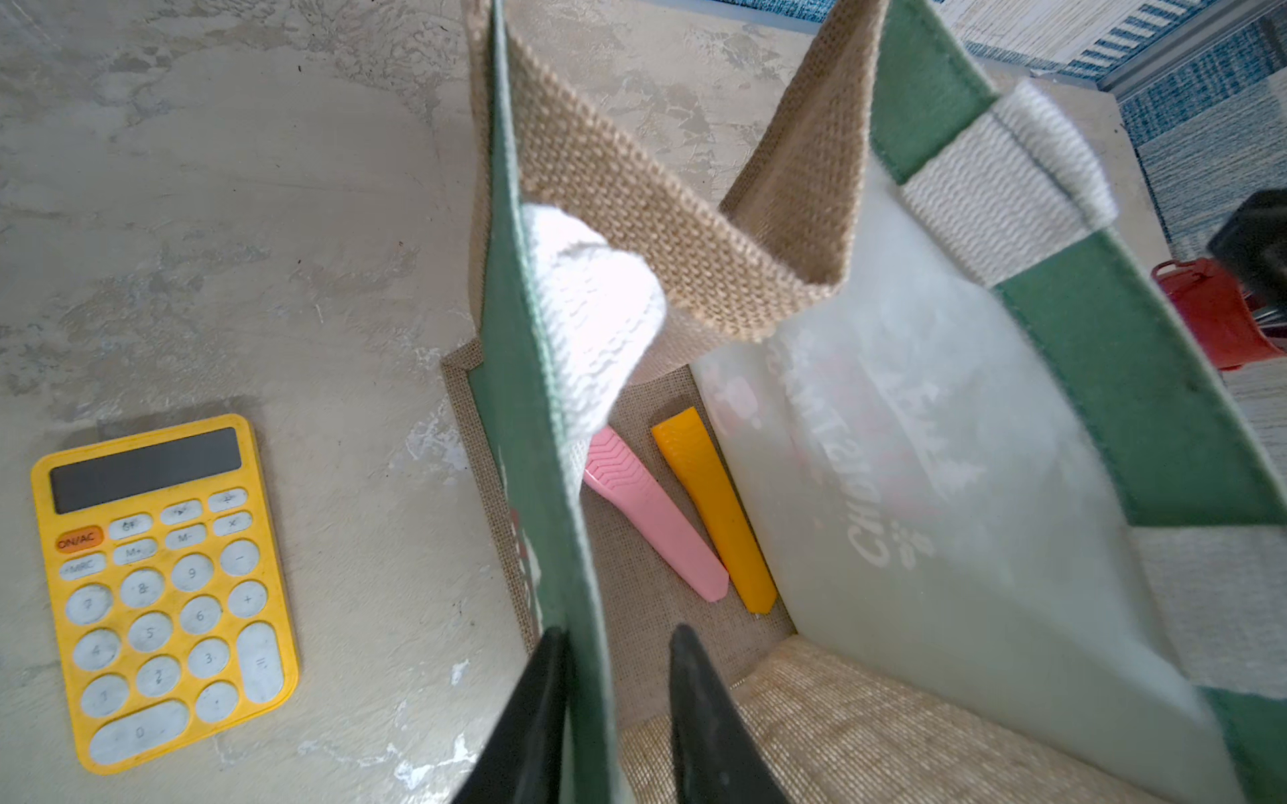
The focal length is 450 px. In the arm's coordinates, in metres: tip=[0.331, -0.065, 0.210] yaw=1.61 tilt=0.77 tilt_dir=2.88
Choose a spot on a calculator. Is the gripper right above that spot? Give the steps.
Calculator: at (166, 591)
Where the gripper would land: (535, 562)
Gap right in the image ~ -0.173 m
Gap up in the image ~ -0.006 m
Image right, in the arm's axes = (cos(yaw), sin(yaw)) = (cos(1.61), sin(1.61)) = (-0.039, 0.999)
Image up, in the arm's axes = (-sin(yaw), cos(yaw)) = (-0.999, -0.039)
Move = gap right * image right + gap up * image up = -0.173 * (-0.039, 0.999) + (-0.006) * (-0.999, -0.039) = (0.013, -0.173) m
New position = tip + move = (0.331, -0.065) + (0.013, -0.173) = (0.344, -0.238) m
Length of the move = sqrt(0.013**2 + (-0.173)**2) = 0.173 m
Lined up (within 0.02 m)? 0.173 >= 0.02, so no
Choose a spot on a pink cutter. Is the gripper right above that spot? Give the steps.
Pink cutter: at (654, 514)
Where the gripper would land: (535, 562)
Gap right in the image ~ 0.073 m
Gap up in the image ~ 0.026 m
Image right, in the arm's axes = (cos(yaw), sin(yaw)) = (cos(1.61), sin(1.61)) = (-0.039, 0.999)
Image up, in the arm's axes = (-sin(yaw), cos(yaw)) = (-0.999, -0.039)
Move = gap right * image right + gap up * image up = 0.073 * (-0.039, 0.999) + 0.026 * (-0.999, -0.039) = (-0.029, 0.072) m
New position = tip + move = (0.331, -0.065) + (-0.029, 0.072) = (0.302, 0.007) m
Length of the move = sqrt((-0.029)**2 + 0.072**2) = 0.078 m
Lined up (within 0.02 m)? 0.078 >= 0.02, so no
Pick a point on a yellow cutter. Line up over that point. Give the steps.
Yellow cutter: at (718, 514)
Where the gripper would land: (535, 562)
Gap right in the image ~ 0.122 m
Gap up in the image ~ 0.026 m
Image right, in the arm's axes = (cos(yaw), sin(yaw)) = (cos(1.61), sin(1.61)) = (-0.039, 0.999)
Image up, in the arm's axes = (-sin(yaw), cos(yaw)) = (-0.999, -0.039)
Move = gap right * image right + gap up * image up = 0.122 * (-0.039, 0.999) + 0.026 * (-0.999, -0.039) = (-0.031, 0.121) m
New position = tip + move = (0.331, -0.065) + (-0.031, 0.121) = (0.300, 0.056) m
Length of the move = sqrt((-0.031)**2 + 0.121**2) = 0.125 m
Lined up to begin with (within 0.02 m)? 0.125 >= 0.02, so no
